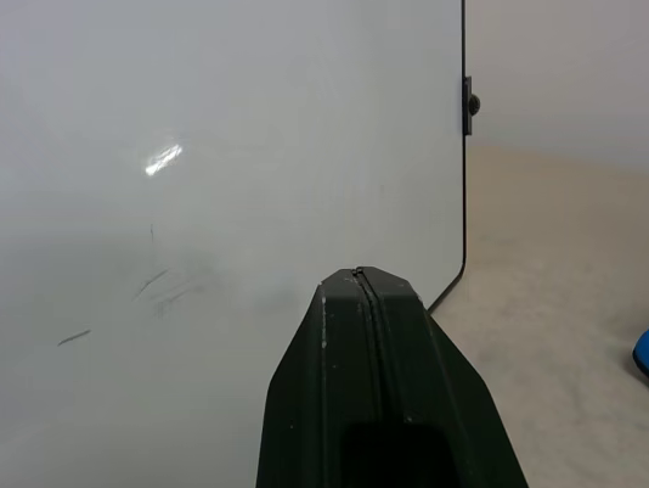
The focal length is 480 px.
Input: Do you think the spot at pixel 387,372 or the spot at pixel 176,138 is closer to the camera?
Output: the spot at pixel 387,372
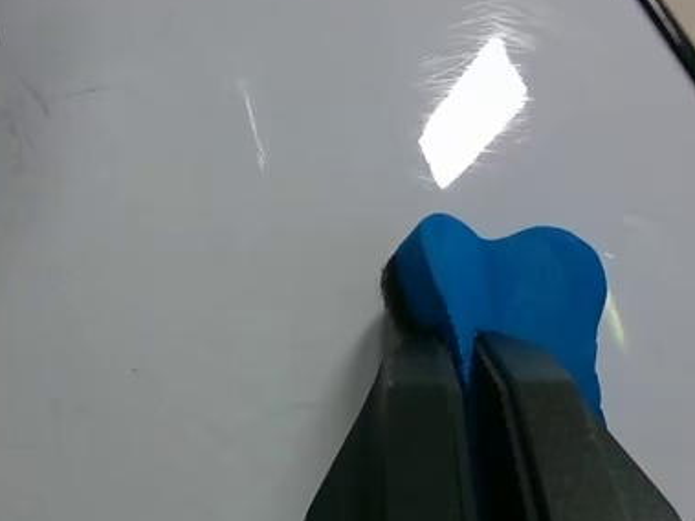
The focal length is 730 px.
Input: Do you think the spot at pixel 13,65 or the spot at pixel 411,349 is closer to the camera?
Output: the spot at pixel 411,349
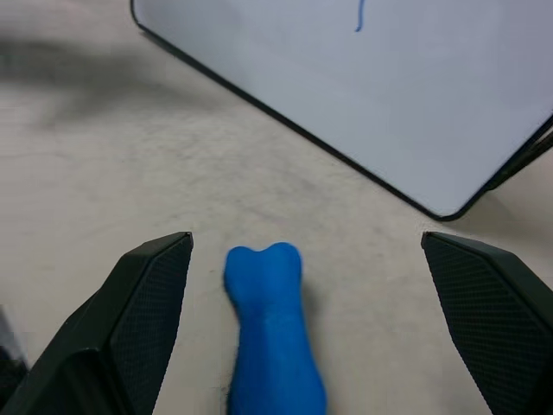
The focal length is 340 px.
Input: Do you think the spot at pixel 236,347 or the spot at pixel 145,296 is closer to the camera?
Output: the spot at pixel 145,296
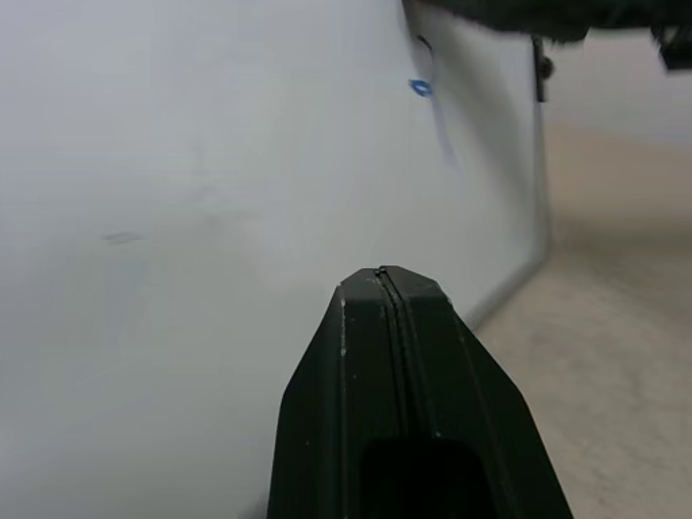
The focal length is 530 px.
Input: Do you think the spot at pixel 522,188 or the spot at pixel 205,262 is closer to the camera?
Output: the spot at pixel 205,262
